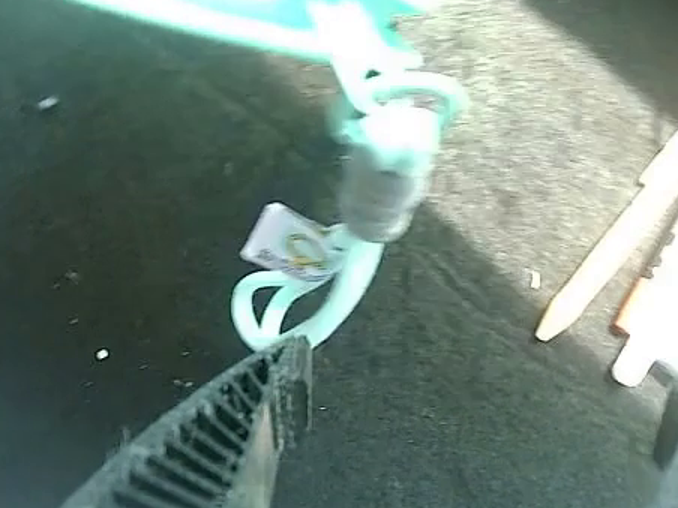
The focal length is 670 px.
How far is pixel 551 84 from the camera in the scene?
12.09 inches

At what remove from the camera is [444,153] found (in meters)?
0.303

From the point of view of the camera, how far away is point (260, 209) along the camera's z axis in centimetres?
29.7

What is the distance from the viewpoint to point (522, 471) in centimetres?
29.8

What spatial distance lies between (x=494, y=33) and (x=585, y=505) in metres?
0.216

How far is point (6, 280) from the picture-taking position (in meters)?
0.289

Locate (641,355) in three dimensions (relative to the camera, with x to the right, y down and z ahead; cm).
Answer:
(13.7, 4.6, 30.2)

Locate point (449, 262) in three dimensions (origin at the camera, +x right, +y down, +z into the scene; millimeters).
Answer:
(49, 4, 301)

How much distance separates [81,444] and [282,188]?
0.451 ft

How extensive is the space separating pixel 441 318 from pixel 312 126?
10.3 centimetres

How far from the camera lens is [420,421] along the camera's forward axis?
0.975 feet

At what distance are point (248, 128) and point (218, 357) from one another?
3.97 inches

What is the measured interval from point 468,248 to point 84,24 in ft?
0.635

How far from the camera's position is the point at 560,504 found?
11.72 inches

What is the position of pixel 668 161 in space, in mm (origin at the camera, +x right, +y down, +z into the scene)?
(151, -43, 308)

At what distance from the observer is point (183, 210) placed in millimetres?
295

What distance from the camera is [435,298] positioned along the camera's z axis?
30.0 centimetres

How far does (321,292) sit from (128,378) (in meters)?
0.089
